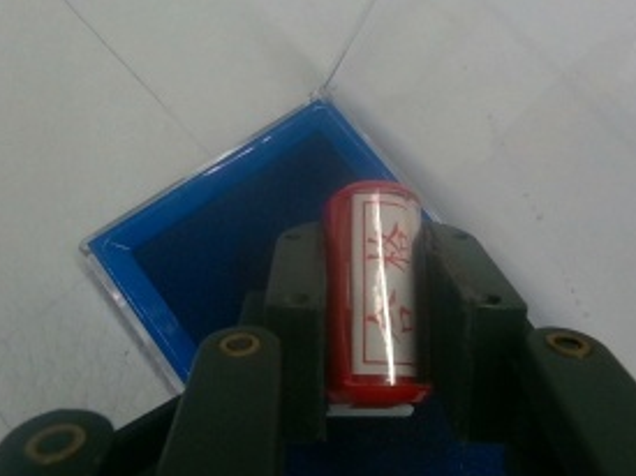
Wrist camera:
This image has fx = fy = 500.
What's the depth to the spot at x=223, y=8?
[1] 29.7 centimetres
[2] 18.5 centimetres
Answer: [2] 18.5 centimetres
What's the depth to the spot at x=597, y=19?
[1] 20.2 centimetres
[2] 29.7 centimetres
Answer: [1] 20.2 centimetres
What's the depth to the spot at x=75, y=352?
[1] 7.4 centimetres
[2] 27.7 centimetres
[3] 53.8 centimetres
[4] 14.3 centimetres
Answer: [4] 14.3 centimetres
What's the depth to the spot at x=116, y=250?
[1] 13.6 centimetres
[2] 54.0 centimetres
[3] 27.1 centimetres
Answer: [1] 13.6 centimetres
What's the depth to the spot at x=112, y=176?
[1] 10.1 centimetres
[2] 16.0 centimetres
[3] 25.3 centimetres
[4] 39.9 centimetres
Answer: [2] 16.0 centimetres
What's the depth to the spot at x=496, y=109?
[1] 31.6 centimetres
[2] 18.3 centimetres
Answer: [2] 18.3 centimetres
